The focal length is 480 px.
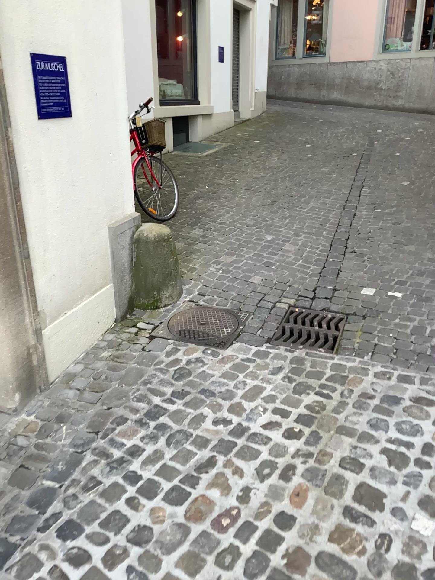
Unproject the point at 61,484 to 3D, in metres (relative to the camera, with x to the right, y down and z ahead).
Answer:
(-0.62, 0.80, 1.91)

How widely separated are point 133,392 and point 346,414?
1.06 metres

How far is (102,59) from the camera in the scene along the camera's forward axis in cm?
270

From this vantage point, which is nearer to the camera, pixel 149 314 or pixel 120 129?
pixel 120 129

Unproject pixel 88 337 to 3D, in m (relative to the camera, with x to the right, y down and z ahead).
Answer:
(-0.76, 0.32, 2.86)

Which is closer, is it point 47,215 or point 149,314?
point 47,215

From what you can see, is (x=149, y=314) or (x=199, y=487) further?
(x=149, y=314)

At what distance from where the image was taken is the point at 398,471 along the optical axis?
1.91m

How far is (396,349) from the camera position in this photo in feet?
9.06

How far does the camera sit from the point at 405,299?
330cm

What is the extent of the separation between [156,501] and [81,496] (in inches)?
11.7

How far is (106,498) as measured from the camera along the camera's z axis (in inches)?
72.5

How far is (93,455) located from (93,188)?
1.46 m

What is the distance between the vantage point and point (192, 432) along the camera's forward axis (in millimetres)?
2174

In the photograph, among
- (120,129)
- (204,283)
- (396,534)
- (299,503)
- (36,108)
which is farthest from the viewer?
(204,283)

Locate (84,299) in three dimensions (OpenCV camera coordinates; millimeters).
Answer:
(-760, 88, 2752)

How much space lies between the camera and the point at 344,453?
6.59 ft

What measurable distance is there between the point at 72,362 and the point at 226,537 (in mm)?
1430

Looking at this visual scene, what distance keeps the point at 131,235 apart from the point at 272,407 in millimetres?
1520

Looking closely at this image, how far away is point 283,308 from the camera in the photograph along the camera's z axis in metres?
3.31

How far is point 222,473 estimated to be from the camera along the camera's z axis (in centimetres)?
194

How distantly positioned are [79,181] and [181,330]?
3.62 feet

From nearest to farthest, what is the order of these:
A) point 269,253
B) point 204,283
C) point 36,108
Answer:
1. point 36,108
2. point 204,283
3. point 269,253
